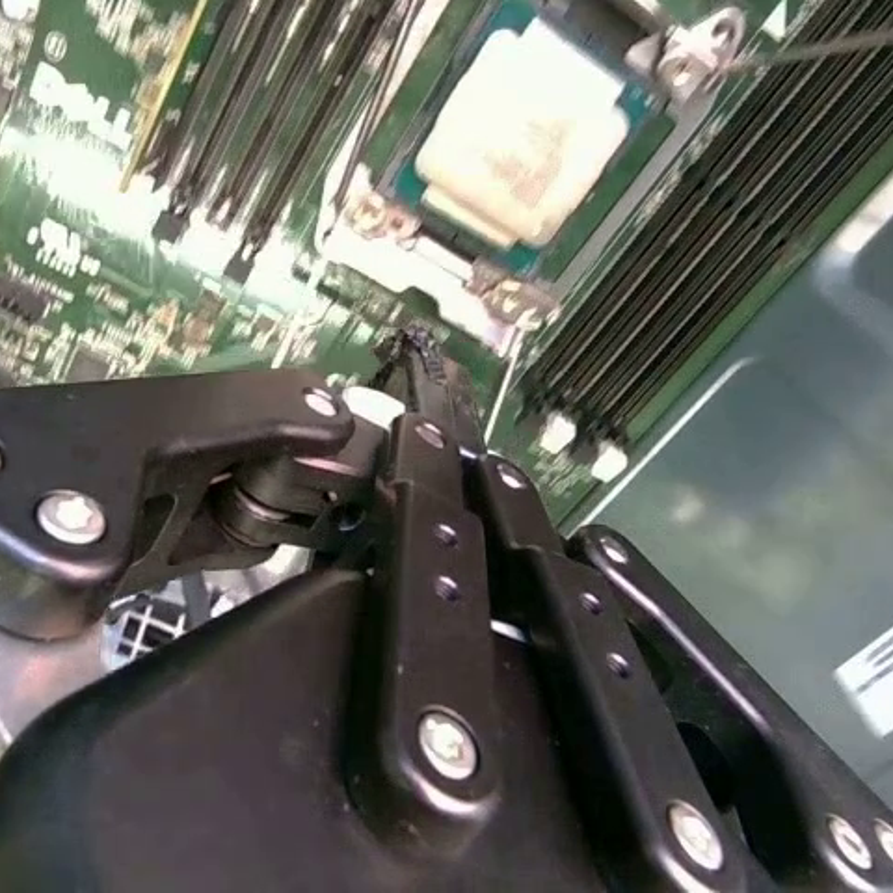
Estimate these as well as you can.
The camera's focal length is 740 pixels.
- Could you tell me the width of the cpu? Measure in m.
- 0.043 m wide.
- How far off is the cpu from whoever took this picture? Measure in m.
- That's 0.183 m.
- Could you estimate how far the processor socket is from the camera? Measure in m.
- Somewhere near 0.208 m.
